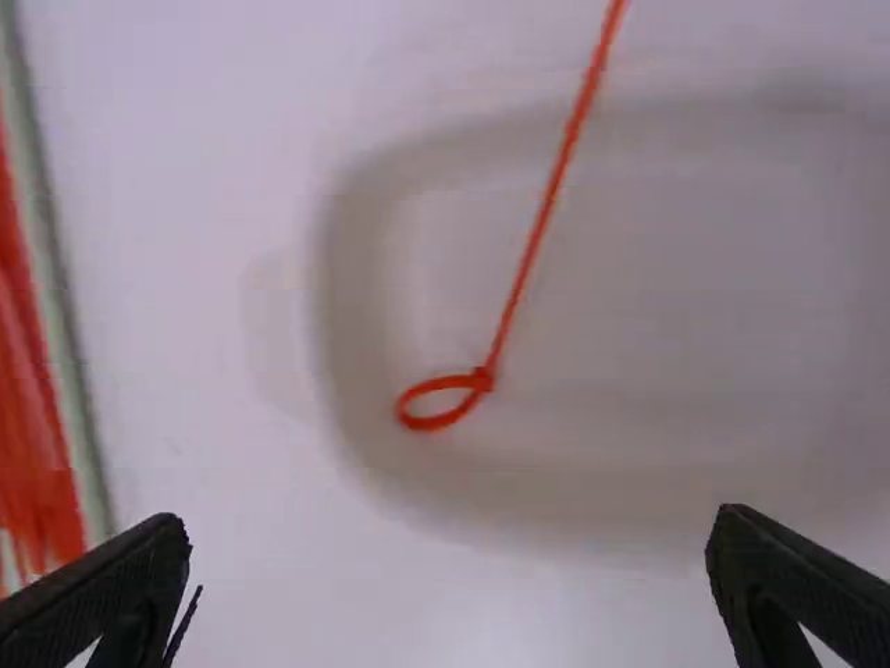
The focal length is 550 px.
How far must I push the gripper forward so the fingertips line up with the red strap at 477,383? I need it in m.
0.117 m.
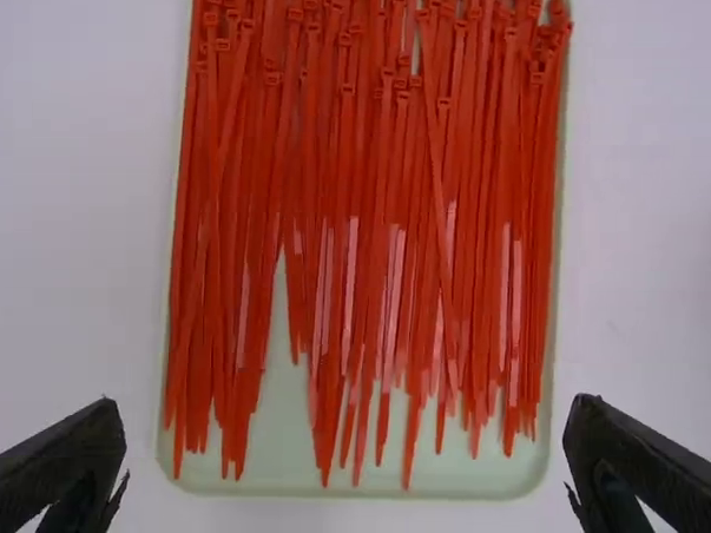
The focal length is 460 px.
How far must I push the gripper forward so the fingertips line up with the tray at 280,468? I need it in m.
0.140 m.
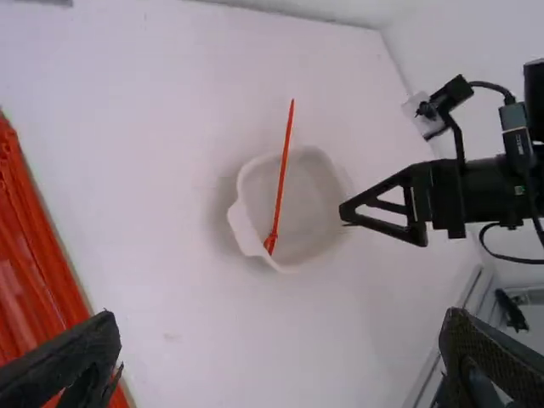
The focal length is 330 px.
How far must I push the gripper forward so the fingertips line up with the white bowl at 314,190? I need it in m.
0.390 m.
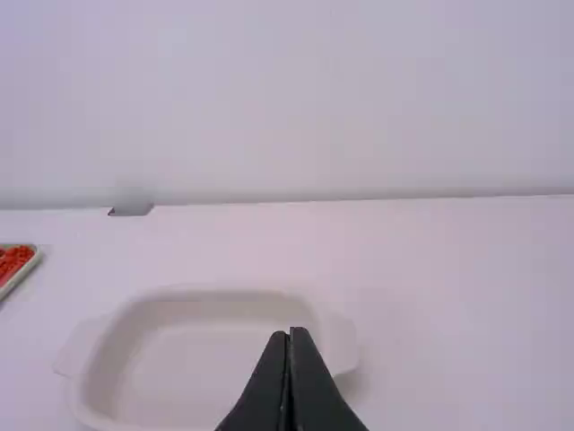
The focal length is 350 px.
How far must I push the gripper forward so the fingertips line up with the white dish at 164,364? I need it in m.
0.156 m.
